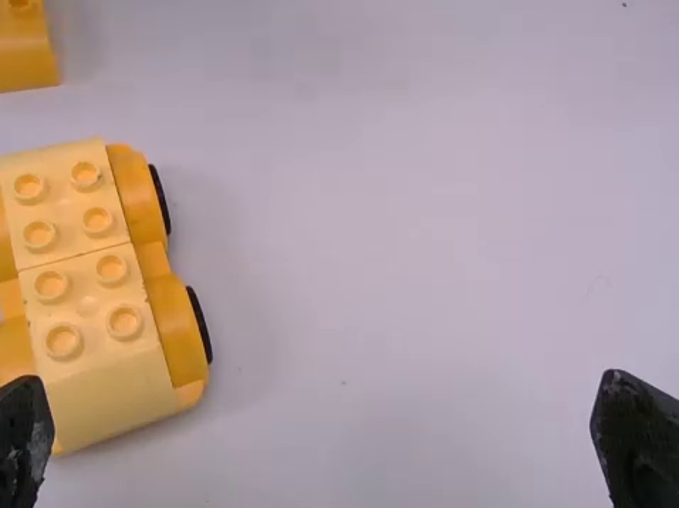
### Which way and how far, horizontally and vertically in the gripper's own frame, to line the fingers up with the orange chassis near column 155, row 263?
The gripper should go 0.054m left and 0.023m down.

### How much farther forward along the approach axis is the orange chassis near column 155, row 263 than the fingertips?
Still 0.081m.

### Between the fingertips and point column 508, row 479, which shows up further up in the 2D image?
In the 2D image, the fingertips appear further up.

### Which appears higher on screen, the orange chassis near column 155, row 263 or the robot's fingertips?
The orange chassis near column 155, row 263 is higher in the shot.

